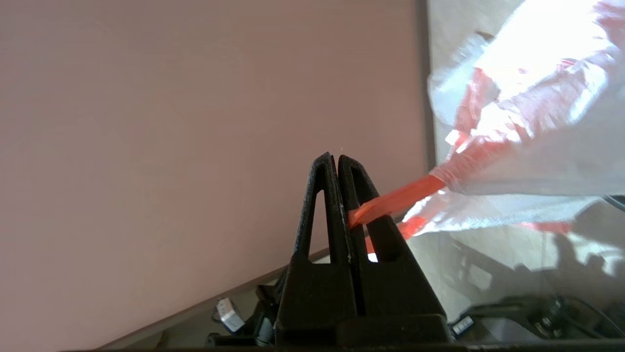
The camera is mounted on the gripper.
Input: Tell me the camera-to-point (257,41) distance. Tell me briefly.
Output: The estimated depth of point (257,41) from the camera is 61.5cm.
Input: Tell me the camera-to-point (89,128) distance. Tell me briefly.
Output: The estimated depth of point (89,128) from the camera is 51.9cm.
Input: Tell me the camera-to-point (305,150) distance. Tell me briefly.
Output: The estimated depth of point (305,150) from the camera is 71.7cm.
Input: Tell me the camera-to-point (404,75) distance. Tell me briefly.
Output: The estimated depth of point (404,75) from the camera is 79.9cm.
